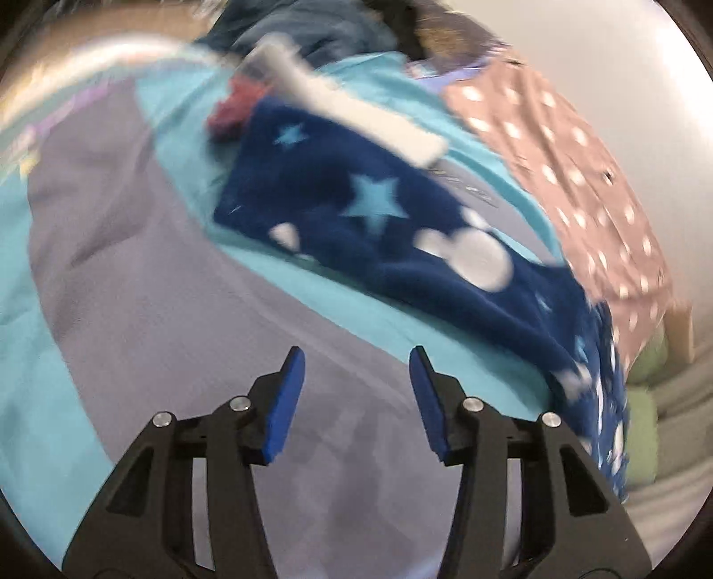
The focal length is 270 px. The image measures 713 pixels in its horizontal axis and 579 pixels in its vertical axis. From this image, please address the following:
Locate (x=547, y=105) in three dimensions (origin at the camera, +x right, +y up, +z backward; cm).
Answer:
(73.4, 69.0, -70.2)

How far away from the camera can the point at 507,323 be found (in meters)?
0.185

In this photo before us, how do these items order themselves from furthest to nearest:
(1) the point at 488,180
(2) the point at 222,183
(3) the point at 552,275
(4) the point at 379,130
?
(1) the point at 488,180, (4) the point at 379,130, (3) the point at 552,275, (2) the point at 222,183

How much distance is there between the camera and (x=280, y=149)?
0.203 metres

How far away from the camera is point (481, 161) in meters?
0.508

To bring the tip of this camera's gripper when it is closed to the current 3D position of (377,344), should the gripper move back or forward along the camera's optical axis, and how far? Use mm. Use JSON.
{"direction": "forward", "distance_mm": 43}

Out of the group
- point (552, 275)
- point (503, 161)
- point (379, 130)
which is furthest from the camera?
point (503, 161)

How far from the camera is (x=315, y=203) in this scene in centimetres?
21.4

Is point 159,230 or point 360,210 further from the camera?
point 360,210

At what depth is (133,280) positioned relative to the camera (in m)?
0.135

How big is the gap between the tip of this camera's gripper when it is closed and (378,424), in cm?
4.5

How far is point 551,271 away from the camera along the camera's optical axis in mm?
244

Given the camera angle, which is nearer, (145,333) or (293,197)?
(145,333)

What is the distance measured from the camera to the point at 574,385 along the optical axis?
0.529ft

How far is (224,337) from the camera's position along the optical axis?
146mm

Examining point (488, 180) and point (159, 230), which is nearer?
point (159, 230)

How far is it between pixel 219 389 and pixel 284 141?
0.631ft

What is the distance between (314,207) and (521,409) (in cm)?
23.6

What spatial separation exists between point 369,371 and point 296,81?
253 mm

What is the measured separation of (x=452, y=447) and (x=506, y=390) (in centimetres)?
15.5

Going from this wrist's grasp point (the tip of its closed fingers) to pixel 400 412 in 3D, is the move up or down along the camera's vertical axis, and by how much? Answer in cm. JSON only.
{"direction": "down", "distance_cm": 3.9}

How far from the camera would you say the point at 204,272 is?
0.170 meters

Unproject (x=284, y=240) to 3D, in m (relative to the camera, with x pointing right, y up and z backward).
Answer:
(-0.057, 0.034, -0.207)

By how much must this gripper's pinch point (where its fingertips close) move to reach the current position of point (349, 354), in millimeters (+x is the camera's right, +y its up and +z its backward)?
(-5, -8, -34)

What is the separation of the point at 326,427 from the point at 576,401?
0.201m

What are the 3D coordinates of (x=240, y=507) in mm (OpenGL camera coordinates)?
(-24, -46, -39)
